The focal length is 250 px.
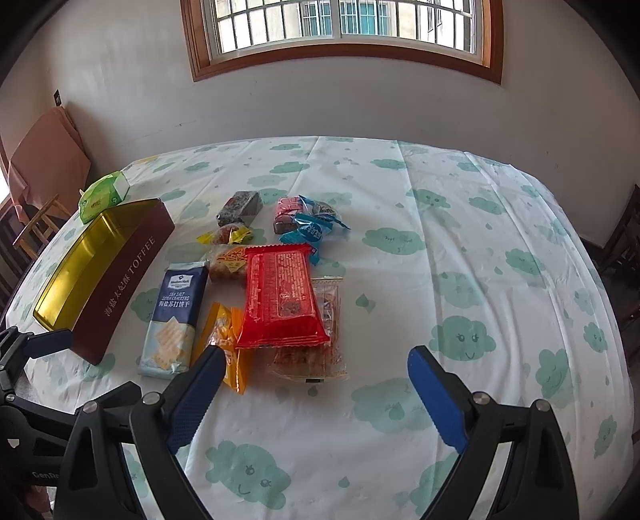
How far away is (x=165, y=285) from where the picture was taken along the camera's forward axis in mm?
212

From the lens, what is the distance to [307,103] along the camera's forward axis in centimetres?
96.2

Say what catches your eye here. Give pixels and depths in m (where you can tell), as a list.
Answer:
- red pack [279, 296]: 0.183 m
- cloud-print cloth [459, 260]: 0.240 m
- clear snack pack [320, 348]
- orange snack bag [225, 343]
- wooden chair [36, 223]
- blue soda cracker pack [175, 315]: 0.192 m

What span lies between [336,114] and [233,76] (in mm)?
578

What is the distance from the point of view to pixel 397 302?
0.21 metres

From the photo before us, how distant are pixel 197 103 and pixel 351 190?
1314 mm

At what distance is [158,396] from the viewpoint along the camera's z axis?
0.07 metres

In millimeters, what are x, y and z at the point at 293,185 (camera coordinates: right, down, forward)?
(-34, -141, 361)

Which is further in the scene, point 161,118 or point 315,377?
point 161,118

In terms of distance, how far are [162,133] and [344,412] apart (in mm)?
1782

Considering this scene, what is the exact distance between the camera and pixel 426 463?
12.2cm

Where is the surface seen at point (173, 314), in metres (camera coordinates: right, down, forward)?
(-0.128, 0.034, 0.193)

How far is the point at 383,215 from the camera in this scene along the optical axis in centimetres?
29.6

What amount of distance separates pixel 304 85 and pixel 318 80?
7.1cm

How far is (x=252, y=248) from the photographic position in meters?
0.23

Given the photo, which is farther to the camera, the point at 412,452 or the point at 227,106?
the point at 227,106

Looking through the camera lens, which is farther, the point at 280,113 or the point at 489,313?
the point at 280,113

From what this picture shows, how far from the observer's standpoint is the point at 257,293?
0.607 feet
